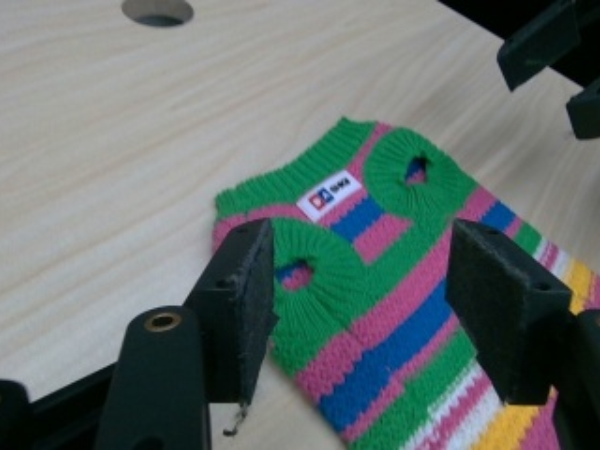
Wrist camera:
The picture puts point column 289, row 154 at a depth of 24.4 centimeters.
Point column 550, row 184 has a depth from the camera of 26.7 centimeters.
Looking through the camera, point column 139, row 154 is about 22.5 centimeters away.
The depth of point column 460, row 392 is 16.8 centimeters.
Relative to the camera, point column 330, row 105 sits at a depth of 27.7 centimeters.
